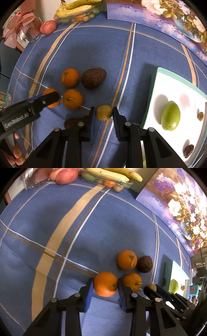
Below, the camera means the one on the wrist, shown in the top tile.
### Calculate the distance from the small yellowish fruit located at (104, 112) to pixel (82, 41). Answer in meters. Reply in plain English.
Straight-line distance, the small yellowish fruit located at (104, 112) to pixel (82, 41): 0.186m.

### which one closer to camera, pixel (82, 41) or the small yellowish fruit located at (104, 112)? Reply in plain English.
Of pixel (82, 41) and the small yellowish fruit located at (104, 112), the one in front from the camera's view is the small yellowish fruit located at (104, 112).

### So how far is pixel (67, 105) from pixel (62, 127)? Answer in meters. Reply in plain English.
The direct distance between pixel (67, 105) and pixel (62, 127) works out to 0.058m.

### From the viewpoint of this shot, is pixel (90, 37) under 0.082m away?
No

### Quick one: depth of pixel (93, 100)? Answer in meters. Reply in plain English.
Seen from the camera, pixel (93, 100) lies at a depth of 0.139m.

